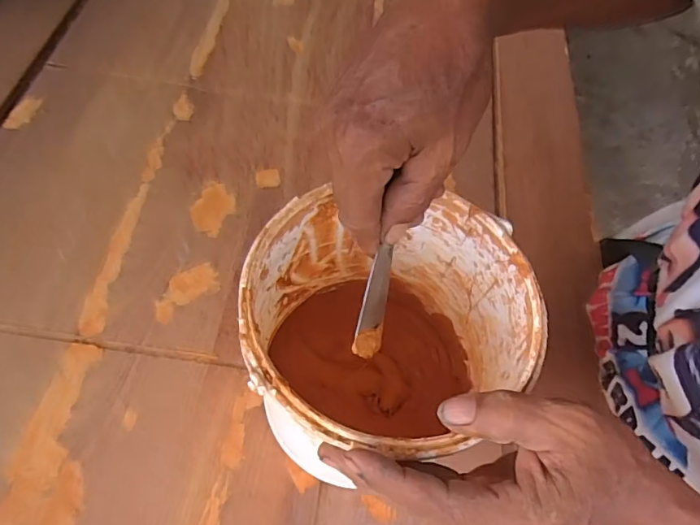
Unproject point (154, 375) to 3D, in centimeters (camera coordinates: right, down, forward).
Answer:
(-17.8, 10.4, 44.6)

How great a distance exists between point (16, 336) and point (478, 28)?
18.47 inches

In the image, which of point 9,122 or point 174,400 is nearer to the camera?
point 174,400

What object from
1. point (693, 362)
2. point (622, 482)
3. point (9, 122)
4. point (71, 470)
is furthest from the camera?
point (9, 122)

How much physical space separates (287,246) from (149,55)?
464mm

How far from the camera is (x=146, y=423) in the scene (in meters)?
0.425

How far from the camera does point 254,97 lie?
63.2 cm

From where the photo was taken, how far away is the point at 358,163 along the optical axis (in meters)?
0.236

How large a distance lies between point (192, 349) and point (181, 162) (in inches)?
9.28

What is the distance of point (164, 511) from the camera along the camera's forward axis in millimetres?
391

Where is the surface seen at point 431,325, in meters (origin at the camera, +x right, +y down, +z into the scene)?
(0.077, 0.059, 0.460)

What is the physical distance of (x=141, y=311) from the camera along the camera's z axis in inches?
18.79

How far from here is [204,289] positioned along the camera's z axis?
49.1 cm

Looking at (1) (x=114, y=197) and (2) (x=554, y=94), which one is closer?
(1) (x=114, y=197)

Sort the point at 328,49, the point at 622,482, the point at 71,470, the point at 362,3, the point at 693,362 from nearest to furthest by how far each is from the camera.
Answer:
the point at 622,482 → the point at 693,362 → the point at 71,470 → the point at 328,49 → the point at 362,3

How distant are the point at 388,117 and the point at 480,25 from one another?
5.9cm

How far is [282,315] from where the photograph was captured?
16.74 inches

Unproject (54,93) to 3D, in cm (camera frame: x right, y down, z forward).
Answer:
(-37.2, -21.2, 61.3)

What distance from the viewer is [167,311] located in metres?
0.476

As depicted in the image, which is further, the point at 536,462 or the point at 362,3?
the point at 362,3

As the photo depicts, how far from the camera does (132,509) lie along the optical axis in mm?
391

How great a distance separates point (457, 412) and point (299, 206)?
0.158 meters

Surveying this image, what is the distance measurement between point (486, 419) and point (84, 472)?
34.1 centimetres
